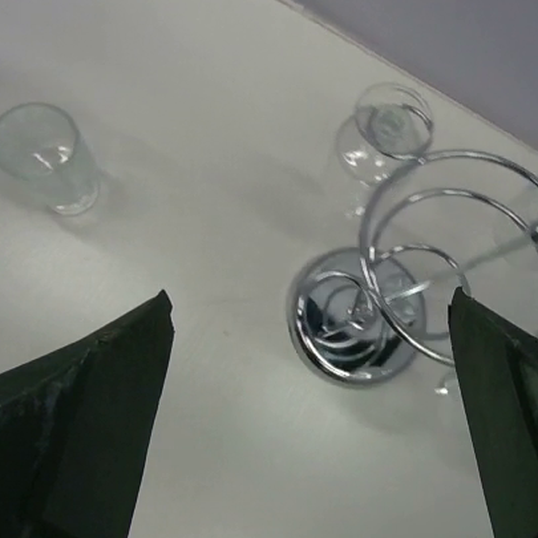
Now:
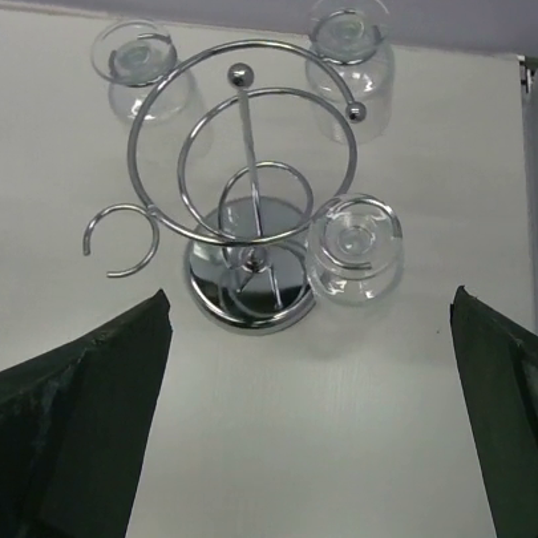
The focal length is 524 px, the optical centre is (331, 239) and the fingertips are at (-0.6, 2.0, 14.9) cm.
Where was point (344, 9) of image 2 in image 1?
out of view
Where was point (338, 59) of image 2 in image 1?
out of view
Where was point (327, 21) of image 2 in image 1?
out of view
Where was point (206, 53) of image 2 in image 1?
[460, 154]
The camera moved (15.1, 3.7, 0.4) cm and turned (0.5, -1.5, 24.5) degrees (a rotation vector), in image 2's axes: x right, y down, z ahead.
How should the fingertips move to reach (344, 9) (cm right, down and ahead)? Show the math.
Same point in image 1: out of view, so can't triangulate
Estimated depth ≈ 34.9 cm
Right of the camera = (x - centre x) * depth / focal length = (344 - 331) * 34.9 / 524 = 0.9 cm
Down from the camera = (y - centre y) * depth / focal length = (9 - 239) * 34.9 / 524 = -15.3 cm
Offset = (right, down, depth) - fingertips = (0.9, -15.3, 34.9) - (-0.6, 2.0, 14.9) = (1.5, -17.3, 20.0) cm
Between the fingers? no
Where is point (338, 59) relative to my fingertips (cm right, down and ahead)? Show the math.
Same point in image 1: out of view, so can't triangulate
Estimated depth ≈ 34.2 cm
Right of the camera = (x - centre x) * depth / focal length = (338 - 331) * 34.2 / 524 = 0.5 cm
Down from the camera = (y - centre y) * depth / focal length = (59 - 239) * 34.2 / 524 = -11.7 cm
Offset = (right, down, depth) - fingertips = (0.5, -11.7, 34.2) - (-0.6, 2.0, 14.9) = (1.1, -13.7, 19.3) cm
Between the fingers? no
